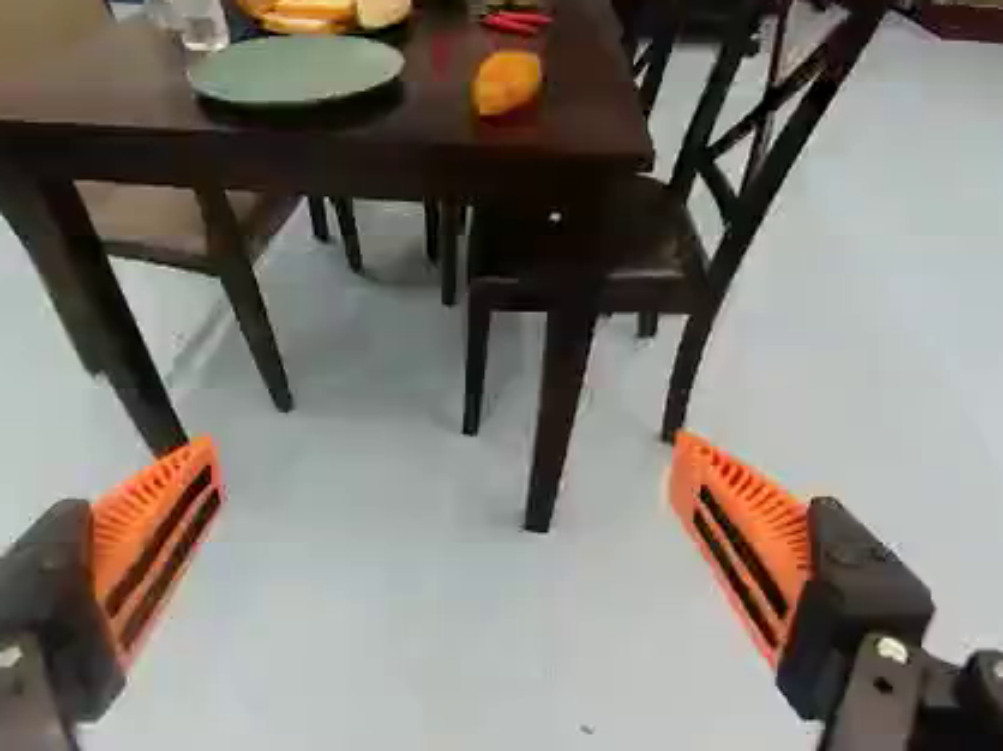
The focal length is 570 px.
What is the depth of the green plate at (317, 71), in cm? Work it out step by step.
Actual size ≈ 23.9 cm
Opposite edges: (188, 71), (399, 71)
Apparent size = 399 − 188 = 211 px
Depth = focal length × actual size ÷ apparent size = 570 × 23.9 ÷ 211 = 64.6 cm
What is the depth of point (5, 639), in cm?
10.3
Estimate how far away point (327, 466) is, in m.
1.111
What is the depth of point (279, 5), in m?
0.804
